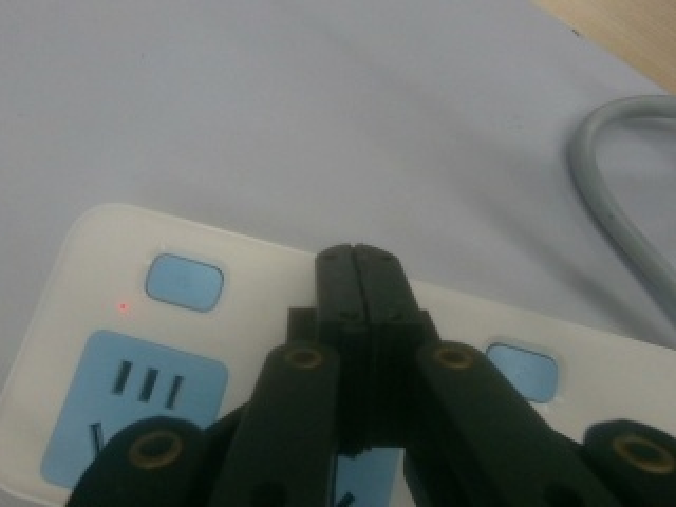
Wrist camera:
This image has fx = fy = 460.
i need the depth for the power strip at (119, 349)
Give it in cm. 10.4
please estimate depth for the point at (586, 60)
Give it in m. 0.175
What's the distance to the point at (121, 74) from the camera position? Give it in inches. 6.0
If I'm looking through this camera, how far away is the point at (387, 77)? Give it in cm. 16.4
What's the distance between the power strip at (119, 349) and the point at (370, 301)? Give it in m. 0.062
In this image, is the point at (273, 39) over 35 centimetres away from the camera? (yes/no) No.
